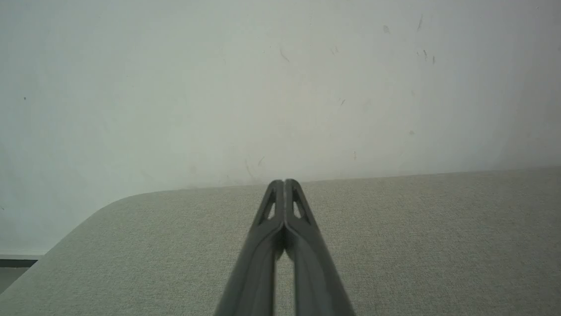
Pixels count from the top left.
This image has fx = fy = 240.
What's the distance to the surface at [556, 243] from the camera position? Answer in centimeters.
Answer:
Around 23 centimeters
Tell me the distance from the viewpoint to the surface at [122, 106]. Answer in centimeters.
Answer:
Around 54 centimeters
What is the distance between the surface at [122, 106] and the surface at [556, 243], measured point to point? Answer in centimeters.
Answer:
Around 73 centimeters
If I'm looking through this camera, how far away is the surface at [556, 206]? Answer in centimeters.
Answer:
Around 27 centimeters
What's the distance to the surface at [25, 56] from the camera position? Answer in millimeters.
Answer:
Around 499 millimeters
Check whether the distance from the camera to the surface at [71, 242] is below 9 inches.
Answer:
No
